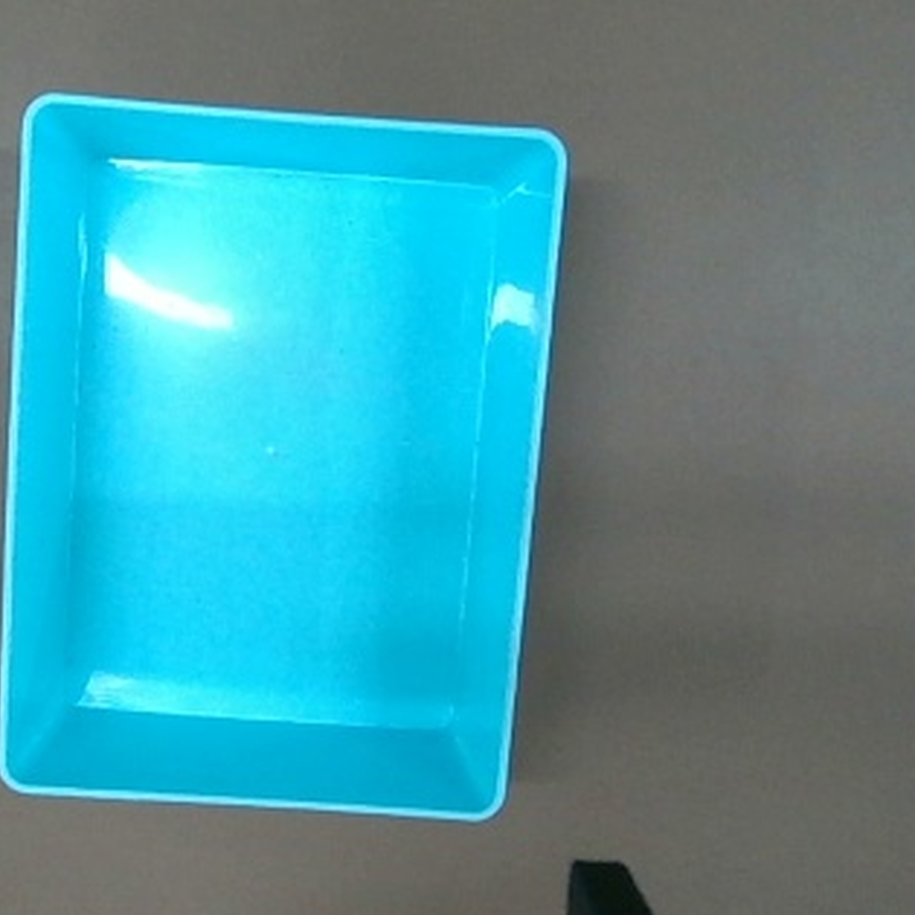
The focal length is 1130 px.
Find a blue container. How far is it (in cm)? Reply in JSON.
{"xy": [280, 344], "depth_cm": 60.7}
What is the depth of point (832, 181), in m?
0.601
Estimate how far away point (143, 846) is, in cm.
64.2
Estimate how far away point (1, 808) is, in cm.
63.8
